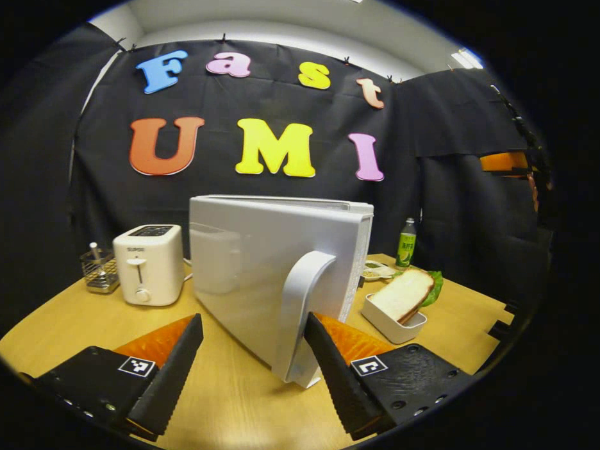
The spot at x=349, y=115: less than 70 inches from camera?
yes
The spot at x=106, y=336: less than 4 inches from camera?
no
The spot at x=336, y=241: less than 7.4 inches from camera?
yes
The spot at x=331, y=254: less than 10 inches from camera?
yes
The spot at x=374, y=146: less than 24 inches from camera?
no
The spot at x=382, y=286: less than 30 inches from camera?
yes
